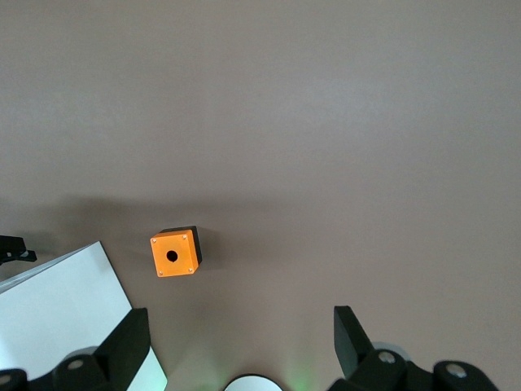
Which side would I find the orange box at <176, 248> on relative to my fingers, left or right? left
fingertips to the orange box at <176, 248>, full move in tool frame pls 5.7 in to the left / 3.3 in down / 16.3 in forward
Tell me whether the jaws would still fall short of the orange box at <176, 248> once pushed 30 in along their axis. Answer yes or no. no
